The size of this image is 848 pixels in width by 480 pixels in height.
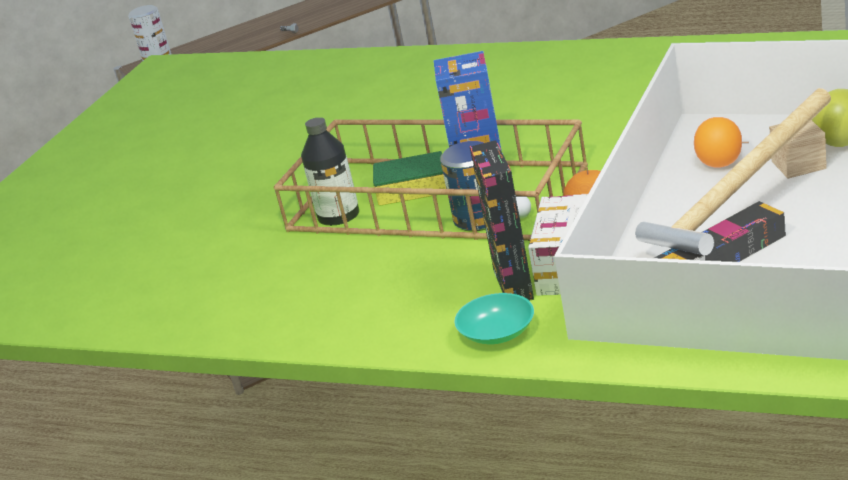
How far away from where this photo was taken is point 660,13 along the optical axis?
15.910ft

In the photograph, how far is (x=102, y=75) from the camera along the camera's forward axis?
401.9 cm

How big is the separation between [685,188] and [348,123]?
548mm

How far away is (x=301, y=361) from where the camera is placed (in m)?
1.710

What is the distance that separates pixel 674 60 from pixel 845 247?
470mm

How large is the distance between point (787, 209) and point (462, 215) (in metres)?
0.442

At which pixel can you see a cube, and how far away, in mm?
(802, 152), 1847 mm

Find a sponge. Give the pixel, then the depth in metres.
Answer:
(408, 176), 2.006 metres

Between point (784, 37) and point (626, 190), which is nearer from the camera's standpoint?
point (626, 190)

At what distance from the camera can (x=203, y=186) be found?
2200mm

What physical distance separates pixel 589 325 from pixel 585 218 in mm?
139

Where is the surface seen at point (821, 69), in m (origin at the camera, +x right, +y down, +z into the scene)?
(0.580, -0.249, 1.968)

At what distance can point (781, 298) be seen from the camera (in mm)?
1495

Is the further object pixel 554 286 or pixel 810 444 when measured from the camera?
pixel 810 444

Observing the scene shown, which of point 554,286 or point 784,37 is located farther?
point 784,37

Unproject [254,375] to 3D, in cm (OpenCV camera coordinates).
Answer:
(-22.0, 17.6, 174.9)

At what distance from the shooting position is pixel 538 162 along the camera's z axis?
2.031 m

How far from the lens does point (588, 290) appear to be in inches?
62.60

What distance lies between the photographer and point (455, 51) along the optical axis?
2489 mm
